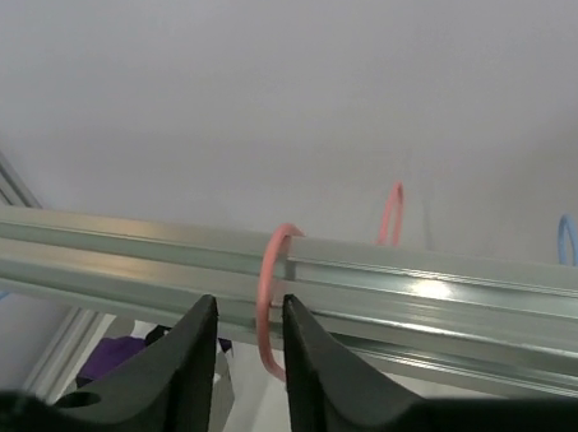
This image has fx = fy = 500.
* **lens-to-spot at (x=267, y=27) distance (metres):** 0.430
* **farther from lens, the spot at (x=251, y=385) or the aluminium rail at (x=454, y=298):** spot at (x=251, y=385)
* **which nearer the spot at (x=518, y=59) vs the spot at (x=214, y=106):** spot at (x=518, y=59)
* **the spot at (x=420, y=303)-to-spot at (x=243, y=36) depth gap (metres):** 0.297
